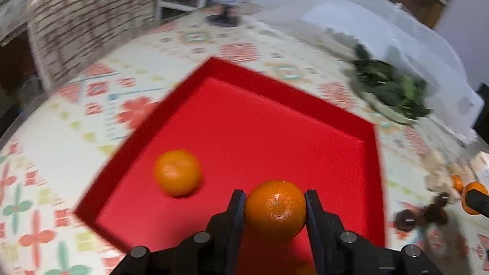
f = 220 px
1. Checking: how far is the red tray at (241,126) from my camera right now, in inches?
around 9.3 inches
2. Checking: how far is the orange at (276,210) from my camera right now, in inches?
around 4.0 inches
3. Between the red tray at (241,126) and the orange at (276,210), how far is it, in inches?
around 5.7 inches
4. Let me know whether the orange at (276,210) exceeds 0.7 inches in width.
yes
